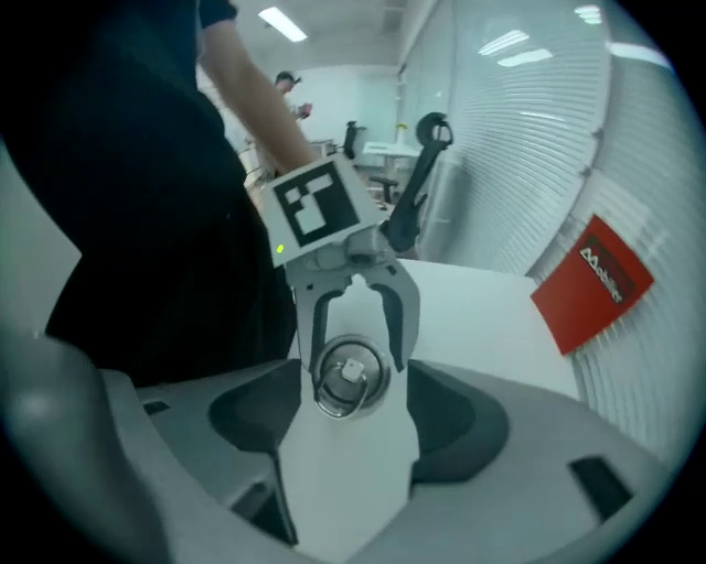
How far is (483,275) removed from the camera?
13.90 inches

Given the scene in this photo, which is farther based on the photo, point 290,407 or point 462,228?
point 462,228

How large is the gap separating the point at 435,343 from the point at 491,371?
120mm

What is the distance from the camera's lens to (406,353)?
12.9 centimetres

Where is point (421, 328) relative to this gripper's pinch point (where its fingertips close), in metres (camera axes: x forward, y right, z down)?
(0.171, 0.129, 0.035)

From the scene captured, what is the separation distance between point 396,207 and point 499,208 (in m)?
0.480

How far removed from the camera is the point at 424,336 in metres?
0.269

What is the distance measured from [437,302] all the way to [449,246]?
2.714 feet

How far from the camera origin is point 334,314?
0.296 meters

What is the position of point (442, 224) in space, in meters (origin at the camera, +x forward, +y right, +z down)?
(1.057, 0.627, -0.390)

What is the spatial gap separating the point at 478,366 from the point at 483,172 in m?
0.823

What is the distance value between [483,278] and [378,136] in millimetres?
3707

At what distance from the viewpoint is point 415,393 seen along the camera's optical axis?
0.081 metres

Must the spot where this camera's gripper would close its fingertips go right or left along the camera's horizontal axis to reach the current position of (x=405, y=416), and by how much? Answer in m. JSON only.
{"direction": "right", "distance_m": 0.077}

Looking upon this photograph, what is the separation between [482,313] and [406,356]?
0.903 feet

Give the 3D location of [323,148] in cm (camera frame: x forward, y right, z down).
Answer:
(306.1, -65.1, -288.2)

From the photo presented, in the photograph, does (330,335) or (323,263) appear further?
(330,335)

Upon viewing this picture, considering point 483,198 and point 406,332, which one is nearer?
point 406,332

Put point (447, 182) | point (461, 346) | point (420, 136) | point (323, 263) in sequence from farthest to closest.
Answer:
1. point (447, 182)
2. point (420, 136)
3. point (461, 346)
4. point (323, 263)

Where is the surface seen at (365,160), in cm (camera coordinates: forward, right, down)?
(315.2, 26.2, -258.9)

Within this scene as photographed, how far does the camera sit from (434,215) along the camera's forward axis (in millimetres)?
1209

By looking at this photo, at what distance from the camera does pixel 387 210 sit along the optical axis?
100.2 cm

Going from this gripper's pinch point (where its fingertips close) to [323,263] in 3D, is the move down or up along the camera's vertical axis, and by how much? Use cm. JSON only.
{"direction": "up", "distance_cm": 6.5}

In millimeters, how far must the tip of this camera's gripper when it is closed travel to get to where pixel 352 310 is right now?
196

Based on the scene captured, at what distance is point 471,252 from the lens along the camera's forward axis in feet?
2.362

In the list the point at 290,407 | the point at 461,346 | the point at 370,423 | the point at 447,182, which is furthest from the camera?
the point at 447,182

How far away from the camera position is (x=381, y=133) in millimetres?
2654
